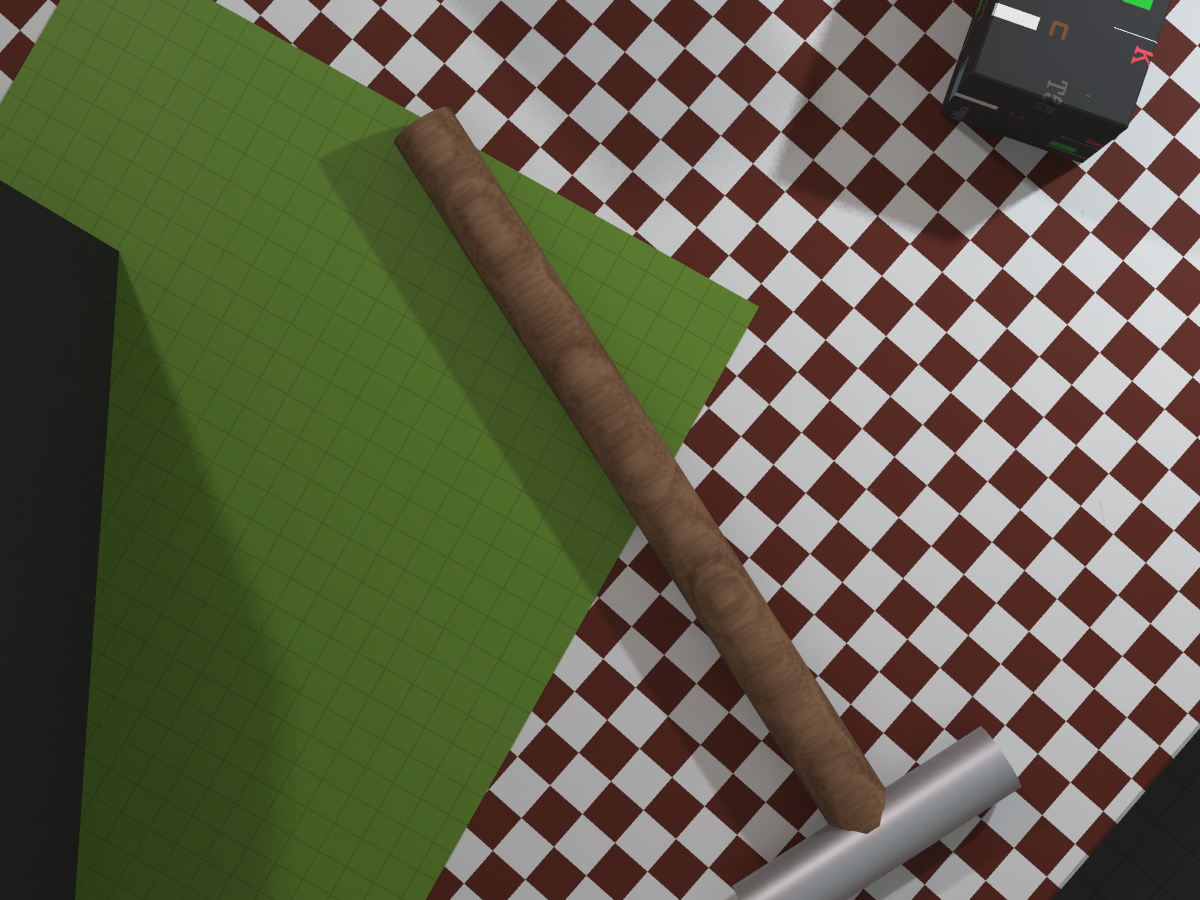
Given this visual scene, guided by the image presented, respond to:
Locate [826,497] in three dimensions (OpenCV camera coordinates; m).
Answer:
(0.086, 0.018, 0.778)

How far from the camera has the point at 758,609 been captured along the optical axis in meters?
0.753

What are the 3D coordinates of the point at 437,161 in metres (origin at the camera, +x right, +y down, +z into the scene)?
(-0.060, -0.107, 0.757)

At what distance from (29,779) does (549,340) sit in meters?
0.240

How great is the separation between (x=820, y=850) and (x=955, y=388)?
7.15 inches

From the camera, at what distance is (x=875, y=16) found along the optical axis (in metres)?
0.786

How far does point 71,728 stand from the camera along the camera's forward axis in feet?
2.461

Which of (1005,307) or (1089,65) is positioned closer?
(1089,65)

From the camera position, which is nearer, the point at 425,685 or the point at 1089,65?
the point at 1089,65

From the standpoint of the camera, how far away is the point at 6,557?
655 millimetres

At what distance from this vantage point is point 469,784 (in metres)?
0.772

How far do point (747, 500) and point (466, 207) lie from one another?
0.153 m

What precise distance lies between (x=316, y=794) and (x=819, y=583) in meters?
0.207

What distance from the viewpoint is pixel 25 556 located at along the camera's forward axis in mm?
677

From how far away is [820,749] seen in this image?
2.453ft

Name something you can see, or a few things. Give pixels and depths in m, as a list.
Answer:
- hammer [704,559]: 0.751 m

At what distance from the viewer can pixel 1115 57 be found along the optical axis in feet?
2.347
